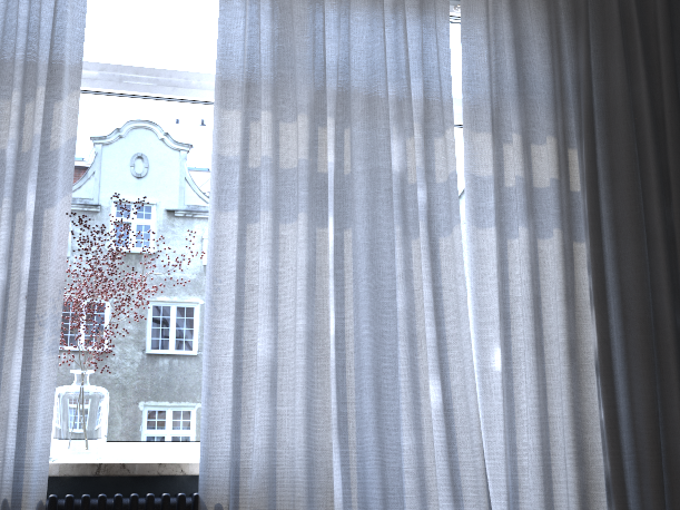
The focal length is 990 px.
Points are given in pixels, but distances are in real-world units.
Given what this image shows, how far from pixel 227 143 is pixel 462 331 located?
3.28ft

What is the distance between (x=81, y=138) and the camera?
140 inches

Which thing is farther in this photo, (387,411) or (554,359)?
(554,359)

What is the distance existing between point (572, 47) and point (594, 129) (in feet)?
1.15

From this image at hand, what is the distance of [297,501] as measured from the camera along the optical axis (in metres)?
3.07

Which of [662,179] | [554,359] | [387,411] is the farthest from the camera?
[662,179]

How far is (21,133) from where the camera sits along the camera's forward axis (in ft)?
10.1

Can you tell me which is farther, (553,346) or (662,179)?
(662,179)

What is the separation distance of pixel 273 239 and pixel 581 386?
3.79 ft

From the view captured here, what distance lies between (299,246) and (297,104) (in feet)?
1.64

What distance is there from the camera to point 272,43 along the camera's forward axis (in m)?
3.39

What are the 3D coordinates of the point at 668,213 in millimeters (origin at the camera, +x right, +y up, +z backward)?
(1227, 156, -3638)

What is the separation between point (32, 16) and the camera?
3164mm

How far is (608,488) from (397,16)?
1.79 metres

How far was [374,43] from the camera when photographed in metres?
3.46

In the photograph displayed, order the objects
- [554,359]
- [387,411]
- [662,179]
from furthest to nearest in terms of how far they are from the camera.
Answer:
[662,179], [554,359], [387,411]

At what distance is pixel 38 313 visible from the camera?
2979 mm

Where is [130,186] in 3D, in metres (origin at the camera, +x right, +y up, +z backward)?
(-0.75, 0.25, -3.57)

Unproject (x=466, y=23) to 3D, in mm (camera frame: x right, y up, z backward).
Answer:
(471, 857, -3610)

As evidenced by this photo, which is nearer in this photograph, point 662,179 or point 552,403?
point 552,403

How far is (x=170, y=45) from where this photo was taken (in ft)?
12.2

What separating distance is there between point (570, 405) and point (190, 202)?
4.99 feet

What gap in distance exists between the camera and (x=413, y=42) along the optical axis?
3.55 m
